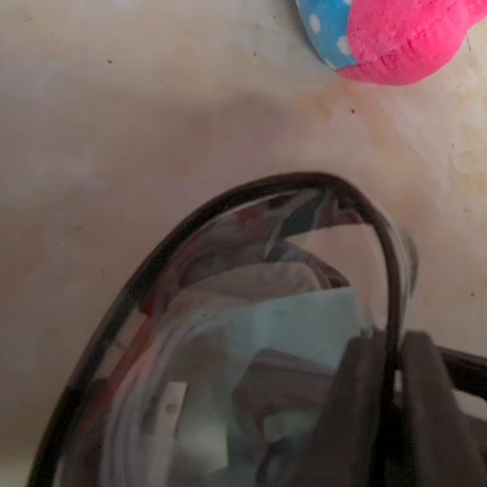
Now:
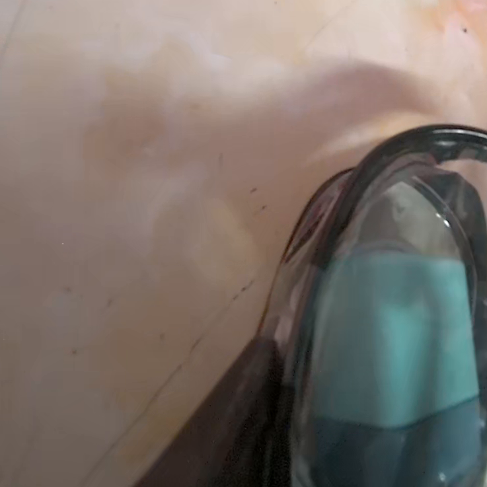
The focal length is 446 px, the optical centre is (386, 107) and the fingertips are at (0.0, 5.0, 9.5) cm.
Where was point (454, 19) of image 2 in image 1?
[342, 102]
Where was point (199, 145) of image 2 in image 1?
[82, 264]
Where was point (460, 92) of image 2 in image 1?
[348, 170]
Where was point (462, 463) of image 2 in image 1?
out of view
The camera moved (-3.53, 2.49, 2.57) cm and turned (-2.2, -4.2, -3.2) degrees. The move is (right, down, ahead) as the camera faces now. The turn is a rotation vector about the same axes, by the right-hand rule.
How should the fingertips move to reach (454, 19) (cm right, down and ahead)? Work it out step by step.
In image 1: (342, 102)
Lens distortion: small
With the camera's turn undone = (342, 102) rotated by (2.2, 4.2, 3.2) degrees = (376, 83)
Shift in x = 376 - 454 = -78 px
Pixels from centre = 376 - 386 = -10 px
Depth = (focal length × move right - pixels from centre × move ahead) / shift = (446 × (-3.53) - (-10) × 2.57) / (-78) = (-1574.38 - (-25.7)) / (-78) = -1548.68 / (-78) = 19.9 cm
Right of the camera ≈ 3.0 cm
Down from the camera ≈ -3.6 cm
Offset = (right, down, depth) - fingertips = (3.0, -3.6, 19.9) - (0.0, 5.0, 9.5) = (3.0, -8.6, 10.4) cm
Between the fingers? no
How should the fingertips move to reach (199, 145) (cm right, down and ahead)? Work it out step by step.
In image 1: (82, 264)
Lens distortion: small, but non-square pixels can throw off triangulation
Depth by eye ≈ 11.8 cm
Right of the camera = (x - centre x) × depth / focal length = (199 - 386) × 11.8 / 446 = -4.9 cm
Down from the camera = (y - centre y) × depth / focal length = (145 - 107) × 11.8 / 446 = 1.0 cm
Offset = (right, down, depth) - fingertips = (-4.9, 1.0, 11.8) - (0.0, 5.0, 9.5) = (-4.9, -4.0, 2.3) cm
Between the fingers? no
